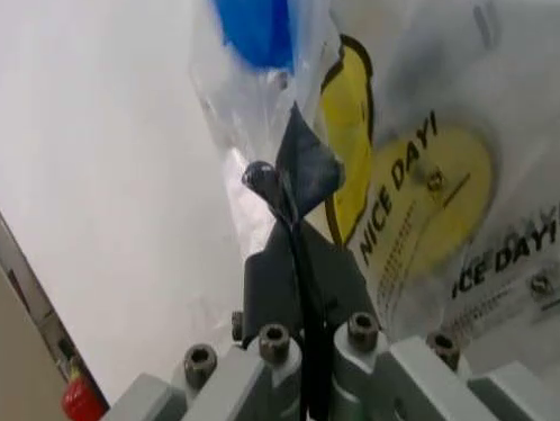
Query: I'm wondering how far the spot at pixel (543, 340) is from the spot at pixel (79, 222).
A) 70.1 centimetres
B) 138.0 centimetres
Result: A) 70.1 centimetres
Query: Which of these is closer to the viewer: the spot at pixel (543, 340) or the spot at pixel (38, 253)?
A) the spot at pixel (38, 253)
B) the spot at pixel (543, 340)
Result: B) the spot at pixel (543, 340)
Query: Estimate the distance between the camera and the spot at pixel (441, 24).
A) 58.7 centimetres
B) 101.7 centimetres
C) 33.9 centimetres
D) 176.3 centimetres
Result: C) 33.9 centimetres
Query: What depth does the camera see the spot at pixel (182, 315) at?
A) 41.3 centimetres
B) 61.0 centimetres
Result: B) 61.0 centimetres
